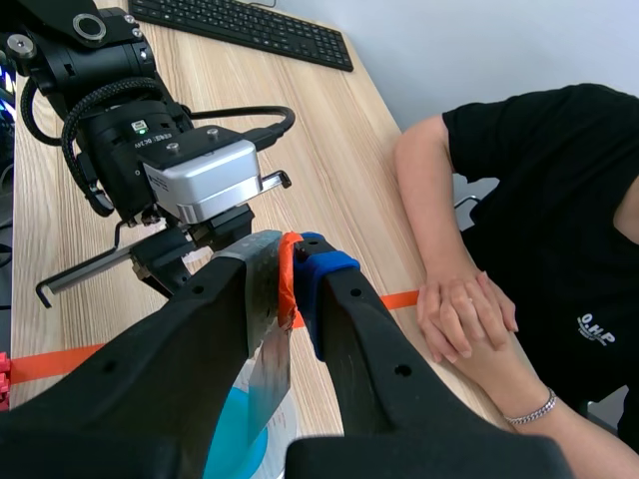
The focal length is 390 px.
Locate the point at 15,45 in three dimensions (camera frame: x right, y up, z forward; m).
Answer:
(-0.164, 0.101, 0.204)

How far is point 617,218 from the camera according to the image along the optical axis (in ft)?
1.669

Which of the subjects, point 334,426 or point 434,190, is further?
point 434,190

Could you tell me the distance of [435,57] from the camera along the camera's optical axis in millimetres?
823

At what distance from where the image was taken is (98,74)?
223 millimetres

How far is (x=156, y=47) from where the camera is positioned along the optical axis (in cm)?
58.4

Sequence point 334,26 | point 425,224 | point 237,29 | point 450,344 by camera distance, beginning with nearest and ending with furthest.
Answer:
point 450,344 < point 425,224 < point 237,29 < point 334,26

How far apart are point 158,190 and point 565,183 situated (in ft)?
1.827

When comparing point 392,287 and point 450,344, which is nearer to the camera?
point 450,344

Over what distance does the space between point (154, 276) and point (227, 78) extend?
18.99 inches

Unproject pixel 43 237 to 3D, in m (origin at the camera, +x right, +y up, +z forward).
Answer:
(-0.270, 0.000, 0.369)

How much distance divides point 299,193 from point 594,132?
414mm

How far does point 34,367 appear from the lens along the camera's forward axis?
0.311 m

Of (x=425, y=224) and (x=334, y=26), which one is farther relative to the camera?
(x=334, y=26)

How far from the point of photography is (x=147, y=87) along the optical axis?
0.233 meters

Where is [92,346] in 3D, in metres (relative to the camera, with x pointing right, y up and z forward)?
(-0.202, -0.095, 0.335)

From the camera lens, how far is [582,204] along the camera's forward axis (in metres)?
0.534

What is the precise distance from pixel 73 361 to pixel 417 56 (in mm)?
824

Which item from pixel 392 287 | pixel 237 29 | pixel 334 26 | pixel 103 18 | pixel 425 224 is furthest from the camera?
pixel 334 26

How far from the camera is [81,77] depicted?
0.718 ft

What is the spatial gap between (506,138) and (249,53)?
45.3 cm

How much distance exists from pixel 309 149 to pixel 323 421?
391 millimetres

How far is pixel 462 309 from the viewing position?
448 mm
